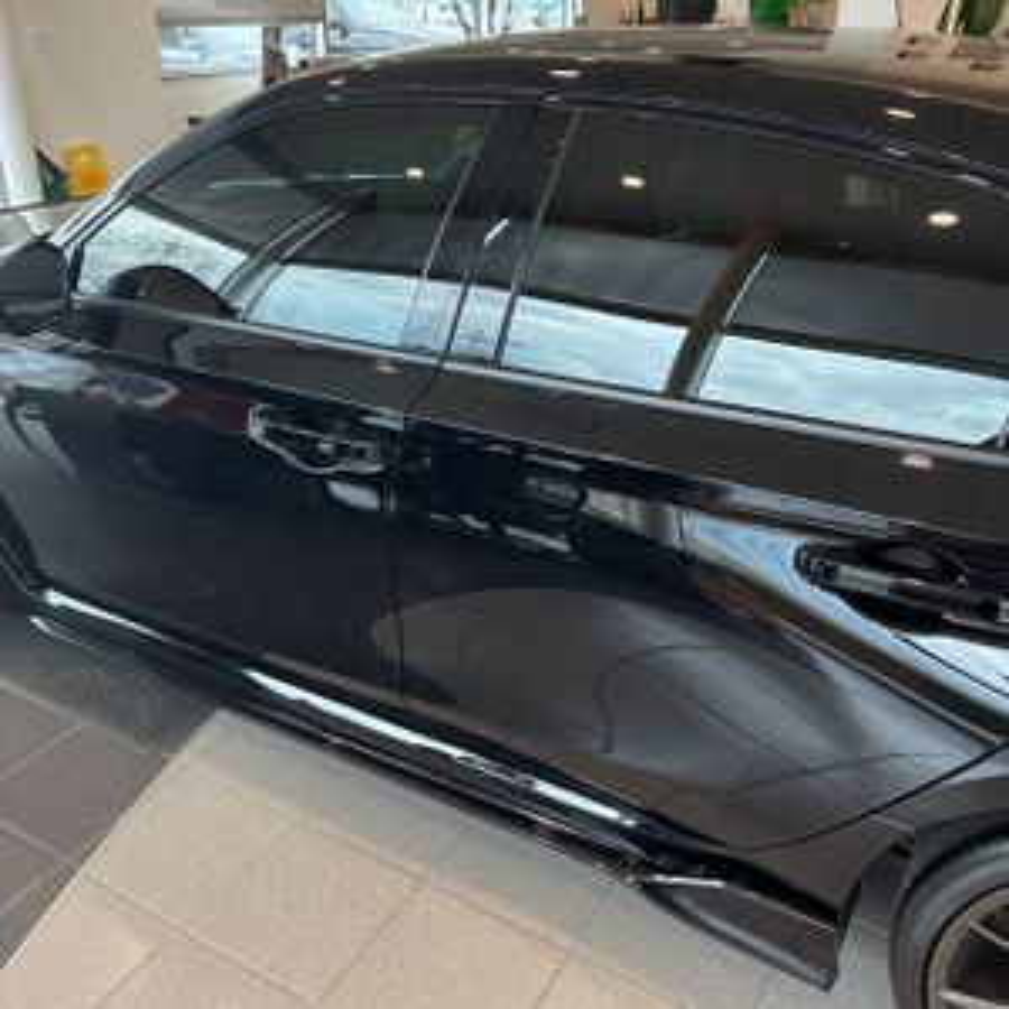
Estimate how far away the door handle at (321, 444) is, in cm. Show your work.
Opposite edges: (245, 422), (384, 470)
Actual size ≈ 24.0 cm
Size in pixels = √((384 − 245)² + (470 − 422)²) = 147 px
Focal length ≈ 1010 px
Depth = focal length × actual size ÷ size in pixels = 1010 × 24.0 ÷ 147 = 164.9 cm
